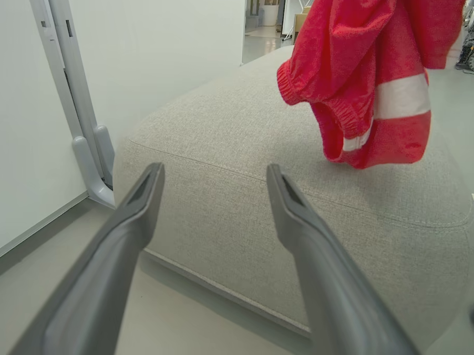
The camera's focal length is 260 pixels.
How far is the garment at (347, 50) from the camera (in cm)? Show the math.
Physical size ~ 12.1 cm
Edges: (299, 34), (428, 78)
Size in the image = sqrt((428 - 299)**2 + (78 - 34)**2) = 136 px
Depth = focal length * physical size / size in the image = 260 * 12.1 / 136 = 23.1 cm
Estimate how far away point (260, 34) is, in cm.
377.8
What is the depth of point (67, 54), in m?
0.58
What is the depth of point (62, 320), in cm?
5.2
